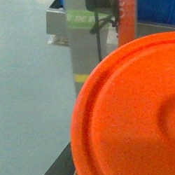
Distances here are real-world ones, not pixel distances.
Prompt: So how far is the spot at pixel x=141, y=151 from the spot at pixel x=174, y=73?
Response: 1.9cm

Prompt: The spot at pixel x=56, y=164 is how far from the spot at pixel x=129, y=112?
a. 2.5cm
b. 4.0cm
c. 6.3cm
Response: a

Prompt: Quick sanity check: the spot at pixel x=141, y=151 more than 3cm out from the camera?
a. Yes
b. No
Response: a

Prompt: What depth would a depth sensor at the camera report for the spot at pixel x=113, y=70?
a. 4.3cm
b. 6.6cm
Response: b

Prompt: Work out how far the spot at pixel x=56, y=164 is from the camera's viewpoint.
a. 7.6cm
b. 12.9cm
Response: a

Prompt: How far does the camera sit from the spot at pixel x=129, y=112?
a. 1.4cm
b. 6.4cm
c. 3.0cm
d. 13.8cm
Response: b

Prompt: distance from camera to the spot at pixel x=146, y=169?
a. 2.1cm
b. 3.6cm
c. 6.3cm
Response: c

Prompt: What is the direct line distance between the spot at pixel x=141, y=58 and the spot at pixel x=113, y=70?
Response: 0.7cm

